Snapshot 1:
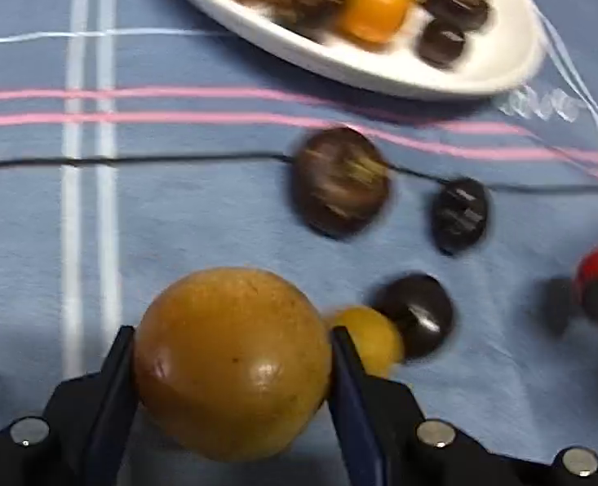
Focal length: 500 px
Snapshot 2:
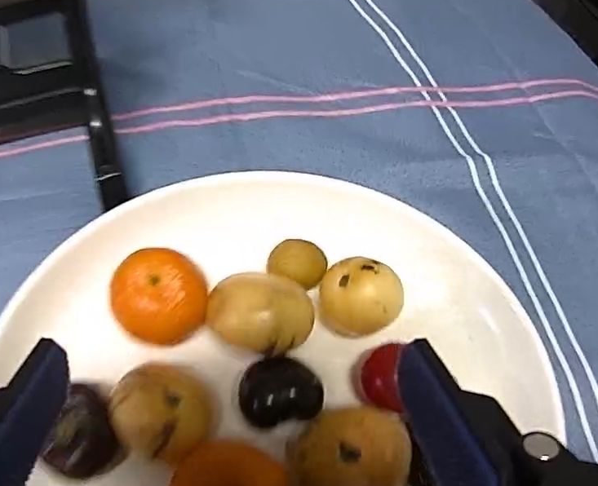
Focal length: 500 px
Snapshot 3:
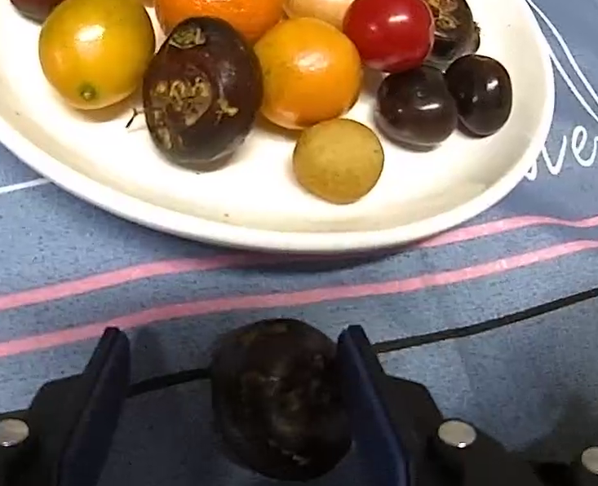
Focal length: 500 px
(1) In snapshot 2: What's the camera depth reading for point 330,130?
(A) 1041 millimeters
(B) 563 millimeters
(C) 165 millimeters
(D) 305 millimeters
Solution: D
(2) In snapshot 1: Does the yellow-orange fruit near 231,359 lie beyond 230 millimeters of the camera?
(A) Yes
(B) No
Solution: B
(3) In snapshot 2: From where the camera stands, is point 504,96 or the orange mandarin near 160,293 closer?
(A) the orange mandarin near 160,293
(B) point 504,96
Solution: A
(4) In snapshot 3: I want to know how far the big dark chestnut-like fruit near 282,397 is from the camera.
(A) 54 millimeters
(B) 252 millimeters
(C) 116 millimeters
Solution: C
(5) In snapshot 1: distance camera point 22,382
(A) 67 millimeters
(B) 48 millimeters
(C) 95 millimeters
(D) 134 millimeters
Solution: D
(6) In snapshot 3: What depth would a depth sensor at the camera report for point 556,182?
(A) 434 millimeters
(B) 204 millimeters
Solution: B
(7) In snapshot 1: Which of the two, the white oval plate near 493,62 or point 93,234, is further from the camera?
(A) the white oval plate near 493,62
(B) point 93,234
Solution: A
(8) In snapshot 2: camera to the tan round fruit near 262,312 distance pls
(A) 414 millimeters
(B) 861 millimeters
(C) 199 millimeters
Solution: C
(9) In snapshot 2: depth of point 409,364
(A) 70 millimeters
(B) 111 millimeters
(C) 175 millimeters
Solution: B
